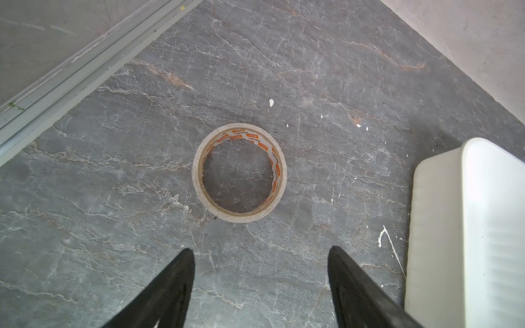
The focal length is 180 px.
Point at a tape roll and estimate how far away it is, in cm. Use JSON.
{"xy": [239, 131], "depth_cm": 19.3}
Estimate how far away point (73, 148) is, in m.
0.167
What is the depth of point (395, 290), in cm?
21.0
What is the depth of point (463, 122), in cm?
32.1
